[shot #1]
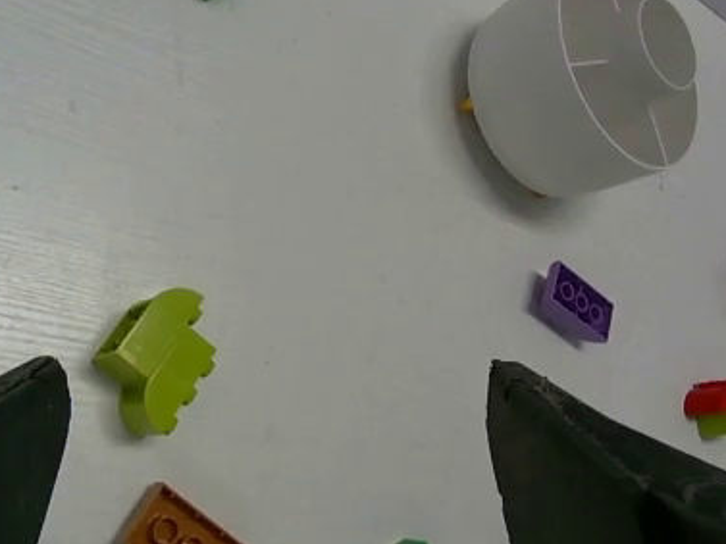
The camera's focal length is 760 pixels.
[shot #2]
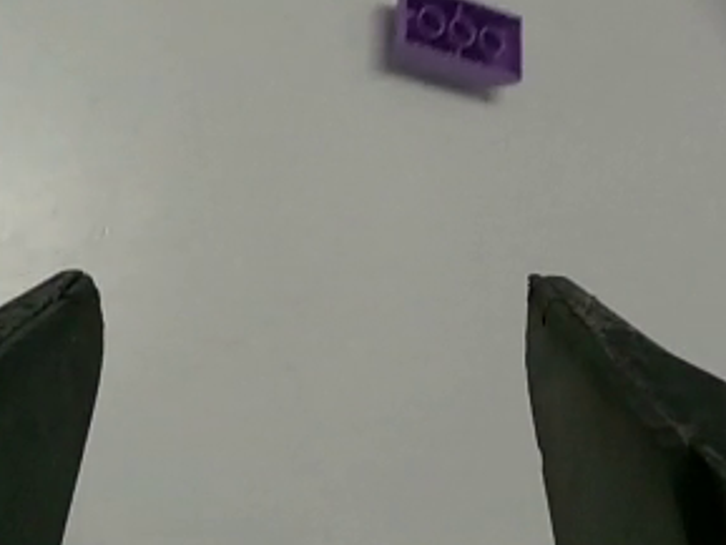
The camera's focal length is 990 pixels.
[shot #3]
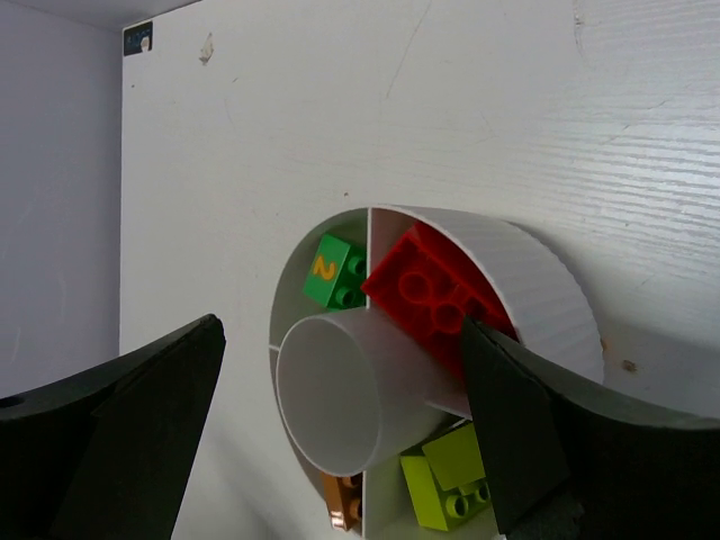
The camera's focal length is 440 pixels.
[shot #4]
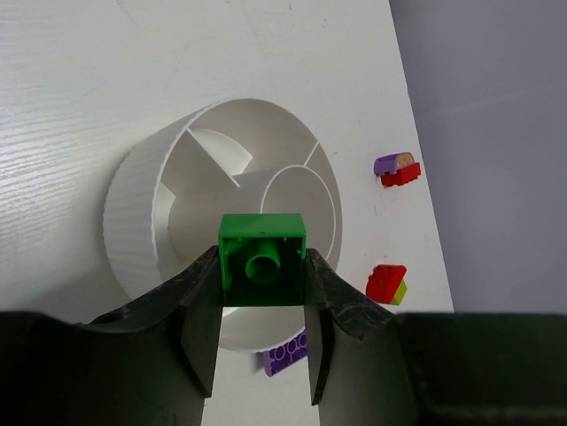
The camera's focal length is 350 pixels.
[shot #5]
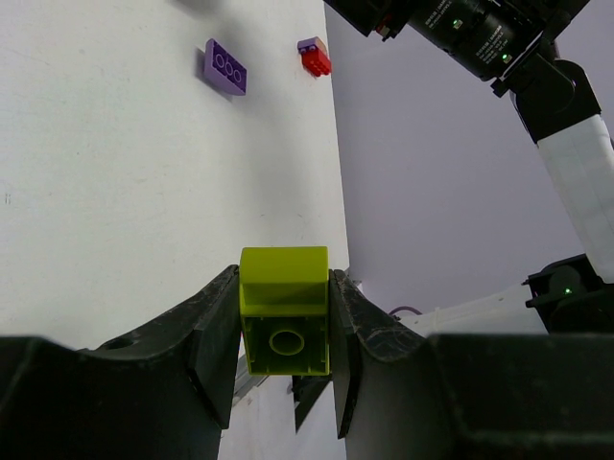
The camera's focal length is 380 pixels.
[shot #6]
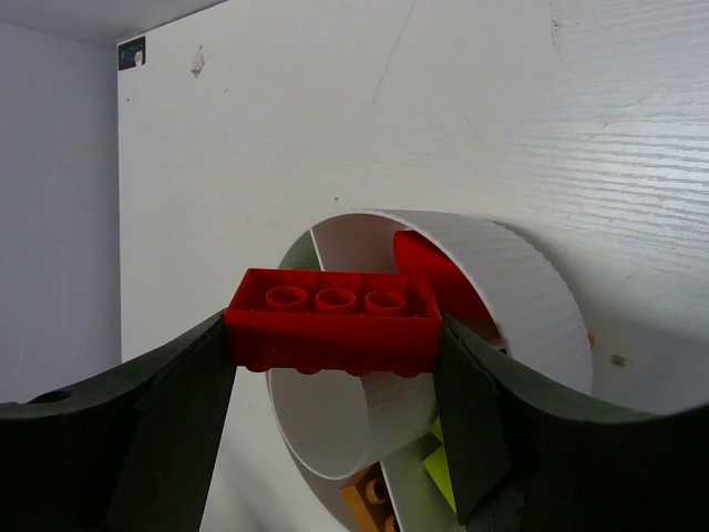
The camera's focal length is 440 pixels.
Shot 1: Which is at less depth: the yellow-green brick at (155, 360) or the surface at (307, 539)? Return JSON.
{"estimate": "yellow-green brick at (155, 360)"}
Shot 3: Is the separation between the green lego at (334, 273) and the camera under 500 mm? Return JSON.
{"estimate": true}
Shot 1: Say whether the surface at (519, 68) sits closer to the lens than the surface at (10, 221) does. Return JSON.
{"estimate": false}
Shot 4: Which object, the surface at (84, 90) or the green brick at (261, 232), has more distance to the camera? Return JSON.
{"estimate": "surface at (84, 90)"}
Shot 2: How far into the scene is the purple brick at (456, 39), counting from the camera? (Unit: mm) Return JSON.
{"estimate_mm": 427}
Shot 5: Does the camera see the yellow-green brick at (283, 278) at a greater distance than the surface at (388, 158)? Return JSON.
{"estimate": false}
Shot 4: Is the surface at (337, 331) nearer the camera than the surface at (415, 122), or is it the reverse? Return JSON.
{"estimate": "surface at (337, 331)"}
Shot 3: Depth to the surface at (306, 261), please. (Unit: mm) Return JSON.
{"estimate_mm": 219}
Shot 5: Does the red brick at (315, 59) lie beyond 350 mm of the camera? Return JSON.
{"estimate": true}
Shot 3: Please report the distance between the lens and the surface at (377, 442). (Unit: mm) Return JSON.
{"estimate_mm": 154}
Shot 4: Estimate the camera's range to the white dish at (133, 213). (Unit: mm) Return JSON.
{"estimate_mm": 169}
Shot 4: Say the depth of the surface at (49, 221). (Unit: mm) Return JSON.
{"estimate_mm": 208}
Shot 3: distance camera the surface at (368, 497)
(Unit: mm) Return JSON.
{"estimate_mm": 190}
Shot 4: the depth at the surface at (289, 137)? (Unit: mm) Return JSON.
{"estimate_mm": 241}
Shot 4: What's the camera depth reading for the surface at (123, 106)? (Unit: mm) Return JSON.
{"estimate_mm": 242}
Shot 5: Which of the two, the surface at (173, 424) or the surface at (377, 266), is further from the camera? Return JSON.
{"estimate": "surface at (377, 266)"}
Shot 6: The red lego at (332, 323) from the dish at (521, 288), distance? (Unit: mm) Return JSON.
{"estimate_mm": 75}
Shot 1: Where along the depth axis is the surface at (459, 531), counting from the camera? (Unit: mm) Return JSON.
{"estimate_mm": 455}
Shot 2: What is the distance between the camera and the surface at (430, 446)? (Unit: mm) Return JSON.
{"estimate_mm": 402}
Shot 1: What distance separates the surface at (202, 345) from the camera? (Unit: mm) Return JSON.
{"estimate_mm": 340}
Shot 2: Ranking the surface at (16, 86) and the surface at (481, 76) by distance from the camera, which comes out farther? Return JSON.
{"estimate": "surface at (481, 76)"}
